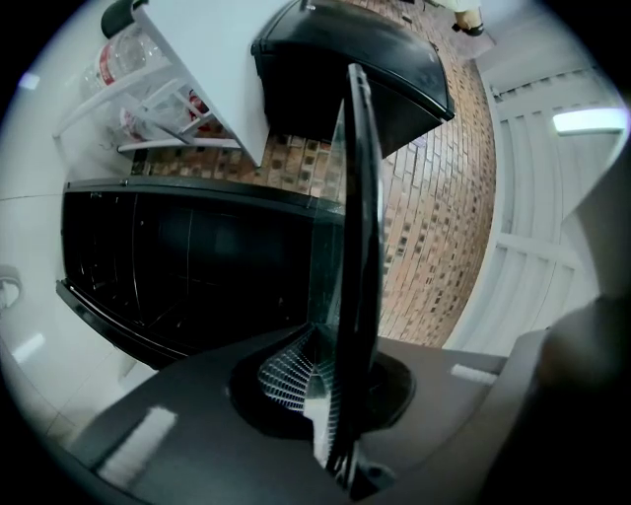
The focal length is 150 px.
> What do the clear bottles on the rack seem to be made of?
Plastic
> Please report the distance between the lens and pixel 222,163. No need to be exact.
49 centimetres
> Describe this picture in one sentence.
A fisheye view shows a gripper by an upright, glossy dark panel, with black box-like items, a white rack of clear bottles and a patterned floor around it.
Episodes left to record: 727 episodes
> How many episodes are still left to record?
727 episodes
> the depth at the shelf at 222,247? No need to be exact.
49 centimetres
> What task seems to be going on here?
Handling a glossy dark panel
> pixel 391,184 or pixel 209,155 nearer to camera
pixel 209,155
